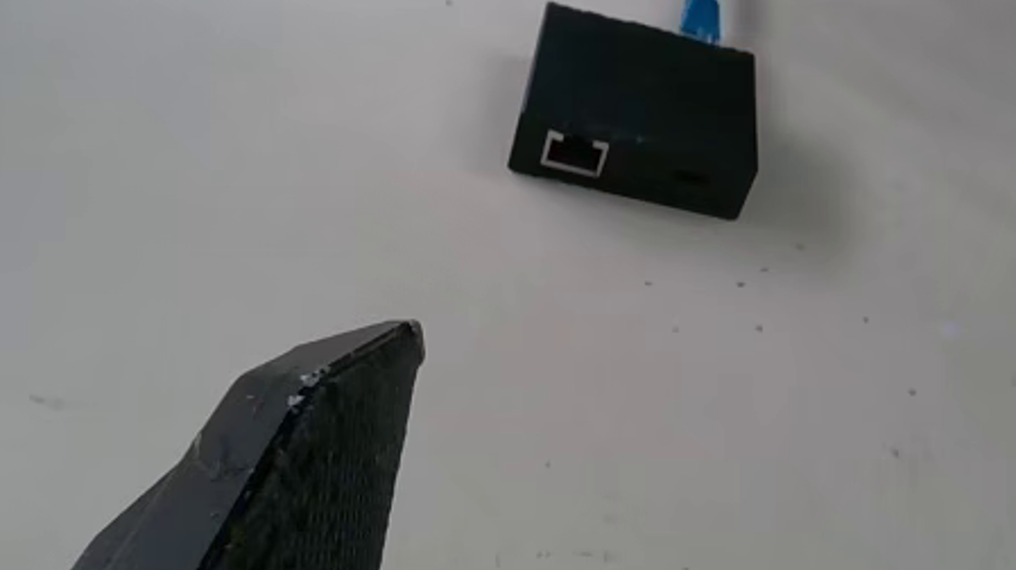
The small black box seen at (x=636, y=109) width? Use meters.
around 0.057 meters
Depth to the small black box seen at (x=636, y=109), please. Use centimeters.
around 21.8 centimeters
